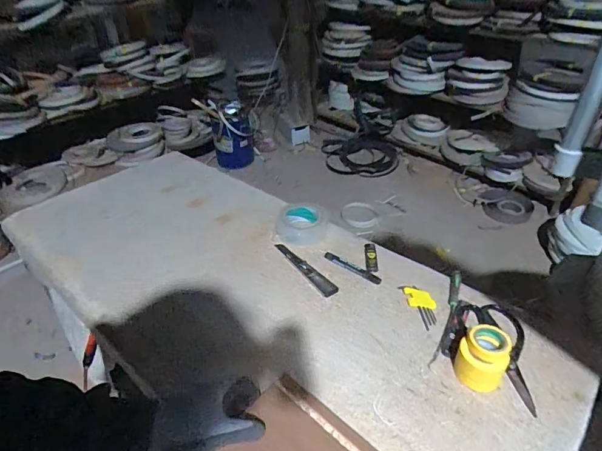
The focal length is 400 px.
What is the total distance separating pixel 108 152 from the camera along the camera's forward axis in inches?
100.93

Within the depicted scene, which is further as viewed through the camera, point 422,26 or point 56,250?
point 422,26

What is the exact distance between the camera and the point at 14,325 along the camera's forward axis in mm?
2089

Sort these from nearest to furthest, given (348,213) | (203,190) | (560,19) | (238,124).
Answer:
(203,190), (560,19), (348,213), (238,124)

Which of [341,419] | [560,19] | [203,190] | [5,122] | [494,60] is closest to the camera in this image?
[341,419]

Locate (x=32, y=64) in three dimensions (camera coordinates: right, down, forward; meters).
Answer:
(-1.314, -0.789, 1.972)

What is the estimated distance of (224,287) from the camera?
2.624ft

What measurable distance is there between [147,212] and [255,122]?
177.0 cm

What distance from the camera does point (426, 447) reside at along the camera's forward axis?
0.533 metres

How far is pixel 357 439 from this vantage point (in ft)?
1.778

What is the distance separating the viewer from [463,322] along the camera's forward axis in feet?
2.260

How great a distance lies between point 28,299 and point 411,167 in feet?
7.943

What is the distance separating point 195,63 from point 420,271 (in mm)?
2258

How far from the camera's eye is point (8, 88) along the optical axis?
212.2cm

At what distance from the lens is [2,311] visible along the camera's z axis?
2100 mm

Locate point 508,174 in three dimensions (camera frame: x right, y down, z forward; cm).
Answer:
(126.1, -31.1, 244.5)

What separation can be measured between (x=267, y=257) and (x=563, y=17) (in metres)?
1.968

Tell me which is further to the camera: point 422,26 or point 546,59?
point 422,26

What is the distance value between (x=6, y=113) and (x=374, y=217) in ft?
6.161

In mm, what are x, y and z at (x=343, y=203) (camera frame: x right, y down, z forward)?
(289, -152, 2756)

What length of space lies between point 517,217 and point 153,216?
2049 millimetres

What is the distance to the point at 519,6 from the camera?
6.394ft

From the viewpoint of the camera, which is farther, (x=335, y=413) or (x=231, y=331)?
(x=231, y=331)
